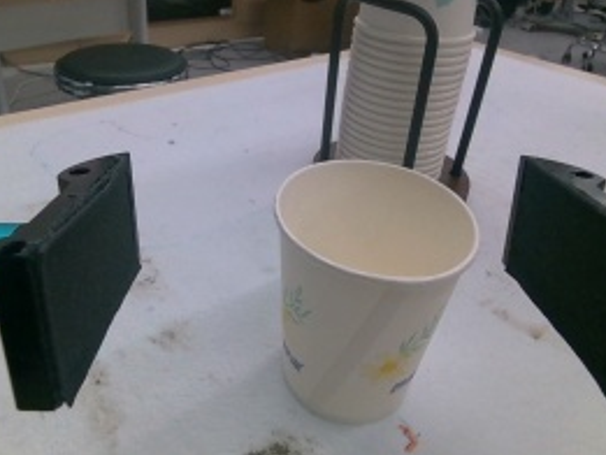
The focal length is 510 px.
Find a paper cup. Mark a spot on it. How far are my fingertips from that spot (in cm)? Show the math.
Where the fingertips would meet: at (322, 206), depth ~ 11.2 cm
Paper cup: at (377, 289), depth ~ 14.4 cm
Ahead = object depth - fingertip depth = 14.4 - 11.2 = 3.2 cm
Right of the fingertips ~ 1.9 cm
Down from the fingertips ~ 2.6 cm
Straight-line distance = sqrt(ahead**2 + right**2 + down**2) = sqrt(3.2**2 + 1.9**2 + 2.6**2) = 4.5 cm
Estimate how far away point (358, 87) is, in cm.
30.7
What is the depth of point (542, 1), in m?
4.33
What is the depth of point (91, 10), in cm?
183.1
